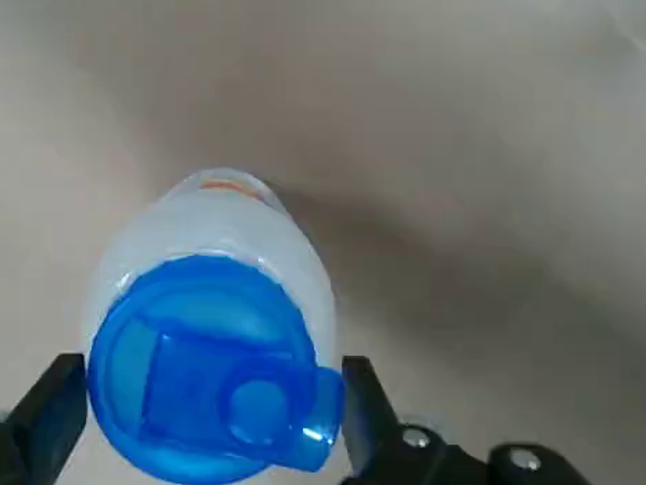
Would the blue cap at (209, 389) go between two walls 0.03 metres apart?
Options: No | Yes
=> No
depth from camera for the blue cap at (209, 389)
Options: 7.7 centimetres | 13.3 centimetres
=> 13.3 centimetres
